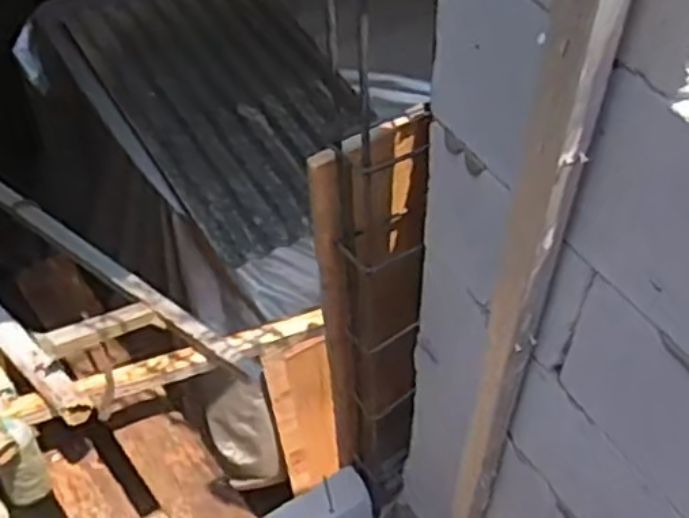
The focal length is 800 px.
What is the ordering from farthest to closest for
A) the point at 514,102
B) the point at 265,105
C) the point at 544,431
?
the point at 265,105 → the point at 544,431 → the point at 514,102

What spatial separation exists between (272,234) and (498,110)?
1517 mm

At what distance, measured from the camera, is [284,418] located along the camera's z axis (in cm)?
263.8

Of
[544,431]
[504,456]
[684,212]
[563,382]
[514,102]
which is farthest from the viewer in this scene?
[504,456]

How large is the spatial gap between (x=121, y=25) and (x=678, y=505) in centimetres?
239.5

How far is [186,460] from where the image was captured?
152.9 centimetres

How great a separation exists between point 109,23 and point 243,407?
1296mm

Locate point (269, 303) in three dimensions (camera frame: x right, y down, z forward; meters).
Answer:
(-0.207, 0.126, 2.390)

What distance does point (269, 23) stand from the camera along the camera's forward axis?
2735 millimetres

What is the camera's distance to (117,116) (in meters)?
2.408

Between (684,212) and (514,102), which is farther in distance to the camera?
(514,102)

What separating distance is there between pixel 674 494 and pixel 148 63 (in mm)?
2251

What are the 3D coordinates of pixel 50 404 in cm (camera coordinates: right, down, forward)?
(-46.3, 23.1, 139.0)

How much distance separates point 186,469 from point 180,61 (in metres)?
1.523

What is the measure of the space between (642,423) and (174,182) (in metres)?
1.715

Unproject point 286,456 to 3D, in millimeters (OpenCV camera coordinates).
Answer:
(-184, 659, 2788)

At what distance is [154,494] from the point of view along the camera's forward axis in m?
1.552

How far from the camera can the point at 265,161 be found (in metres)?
2.273

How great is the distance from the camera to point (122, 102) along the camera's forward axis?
244.0 cm

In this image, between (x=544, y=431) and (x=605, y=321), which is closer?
(x=605, y=321)

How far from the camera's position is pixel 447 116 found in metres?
0.765

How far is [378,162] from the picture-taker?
960 mm

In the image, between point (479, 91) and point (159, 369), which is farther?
point (159, 369)
